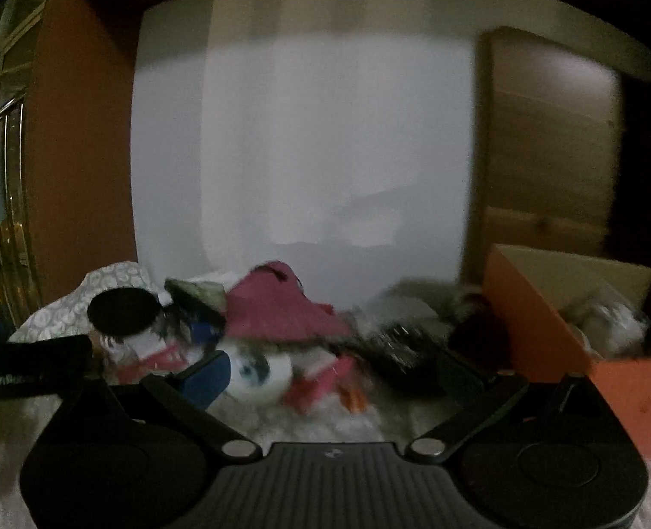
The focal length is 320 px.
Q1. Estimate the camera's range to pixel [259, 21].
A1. about 11.6 in

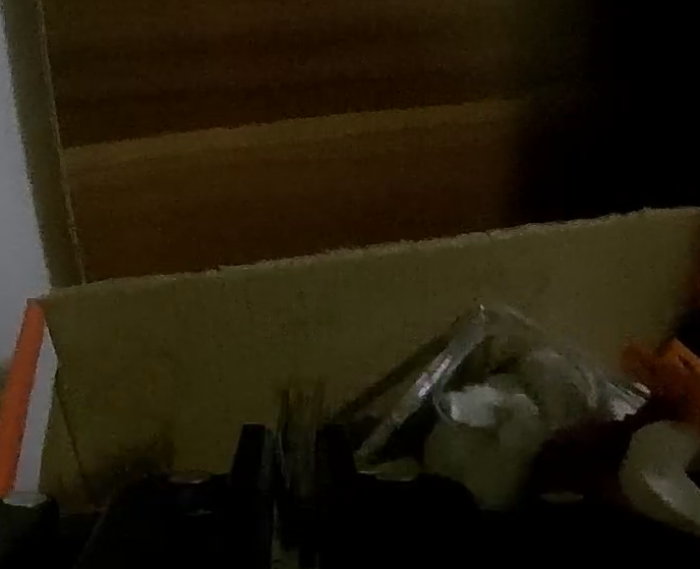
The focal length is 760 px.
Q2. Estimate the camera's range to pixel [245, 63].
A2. about 12.3 in

